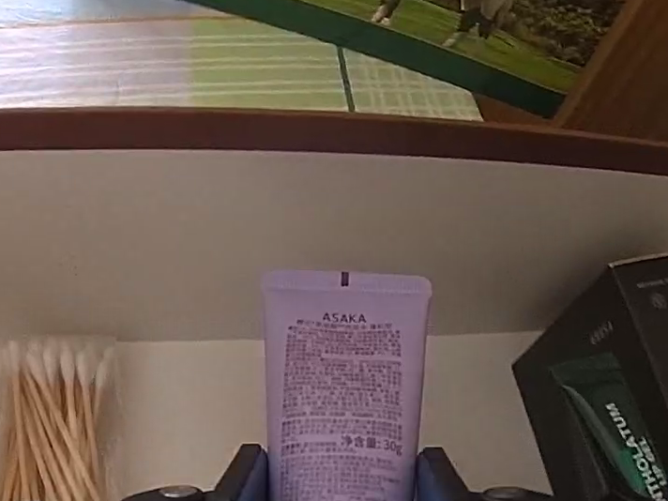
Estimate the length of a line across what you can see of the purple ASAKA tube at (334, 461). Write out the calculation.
True size ≈ 3.0 cm
Edges: (270, 460), (415, 464)
Apparent size = √((415 − 270)² + (464 − 460)²) = 145 px
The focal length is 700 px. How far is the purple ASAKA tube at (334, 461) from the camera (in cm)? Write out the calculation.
Distance = focal length × true size / apparent size = 700 × 3.0 / 145 = 14.5 cm
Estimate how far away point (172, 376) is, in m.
0.24
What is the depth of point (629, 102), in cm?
69.2
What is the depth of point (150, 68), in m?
0.32
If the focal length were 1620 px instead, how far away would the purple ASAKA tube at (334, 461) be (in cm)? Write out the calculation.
Distance = focal length × true size / apparent size = 1620 × 3.0 / 145 = 33.5 cm
